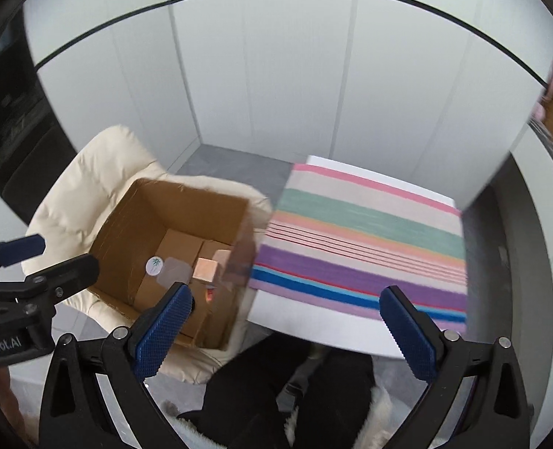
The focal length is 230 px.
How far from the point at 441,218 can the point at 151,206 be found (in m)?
0.846

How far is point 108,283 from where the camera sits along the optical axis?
1.324 ft

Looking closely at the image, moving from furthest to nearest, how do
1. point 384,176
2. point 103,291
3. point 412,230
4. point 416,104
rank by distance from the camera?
1. point 416,104
2. point 384,176
3. point 412,230
4. point 103,291

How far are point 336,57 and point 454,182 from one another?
34.53 inches

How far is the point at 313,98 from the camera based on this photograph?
925mm

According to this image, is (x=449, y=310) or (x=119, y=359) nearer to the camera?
(x=119, y=359)

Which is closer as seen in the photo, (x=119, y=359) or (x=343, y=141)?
(x=119, y=359)

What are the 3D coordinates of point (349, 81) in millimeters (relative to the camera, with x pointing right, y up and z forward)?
(305, 605, 784)

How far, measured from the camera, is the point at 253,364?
424mm

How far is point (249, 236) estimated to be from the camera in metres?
0.443

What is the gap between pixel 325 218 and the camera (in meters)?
0.587

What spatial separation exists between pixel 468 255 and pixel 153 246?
1517 mm

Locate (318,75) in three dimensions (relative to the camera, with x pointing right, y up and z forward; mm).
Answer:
(176, 644, 814)

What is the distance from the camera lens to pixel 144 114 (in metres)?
0.905

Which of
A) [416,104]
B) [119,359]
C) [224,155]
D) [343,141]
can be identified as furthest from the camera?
[224,155]

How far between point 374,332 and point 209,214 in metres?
0.450

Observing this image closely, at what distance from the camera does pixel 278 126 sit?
1.138 meters

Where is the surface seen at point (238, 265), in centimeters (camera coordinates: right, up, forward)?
(-7.1, -7.6, 41.0)

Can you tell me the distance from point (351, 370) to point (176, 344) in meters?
0.381

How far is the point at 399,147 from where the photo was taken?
0.943m

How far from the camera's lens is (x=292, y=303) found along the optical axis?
47.2cm

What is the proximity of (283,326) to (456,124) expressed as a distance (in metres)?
1.046

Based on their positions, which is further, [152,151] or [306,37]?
[152,151]
